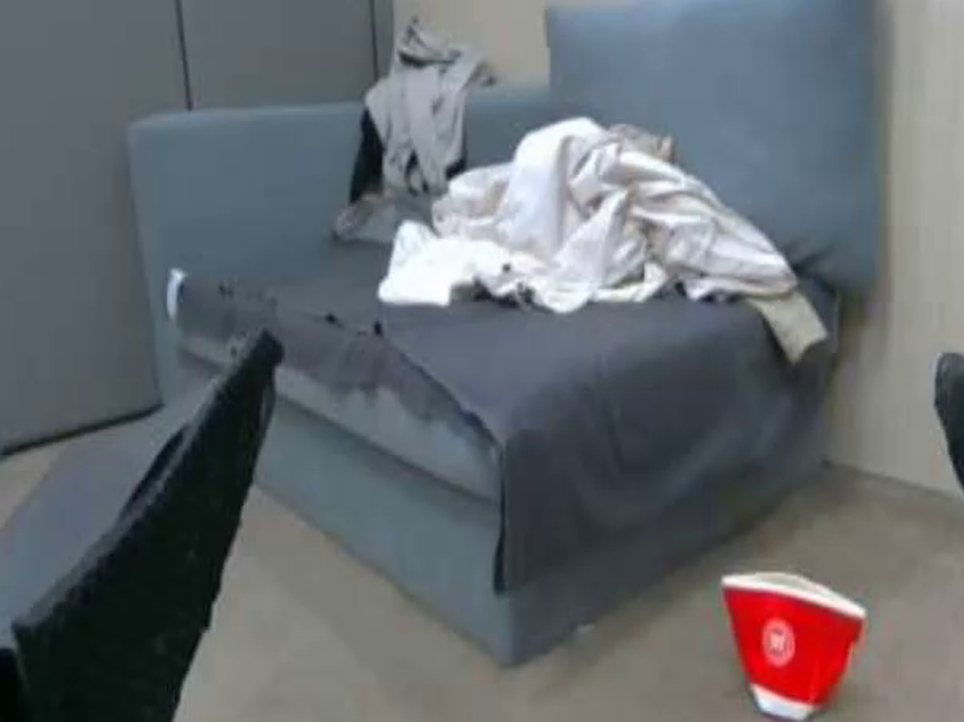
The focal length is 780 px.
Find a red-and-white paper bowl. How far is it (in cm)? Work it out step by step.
Position in the image: (791, 641)
Edges: (737, 655), (866, 622)
Size in the image = sqrt((866 - 737)**2 + (655 - 622)**2) = 133 px
True size ~ 13.9 cm
Distance = focal length * true size / size in the image = 780 * 13.9 / 133 = 81.5 cm
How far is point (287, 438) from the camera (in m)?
1.34
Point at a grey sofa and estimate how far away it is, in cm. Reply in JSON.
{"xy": [501, 422], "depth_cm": 83.5}
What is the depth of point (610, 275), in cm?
118.9
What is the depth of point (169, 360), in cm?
177.7
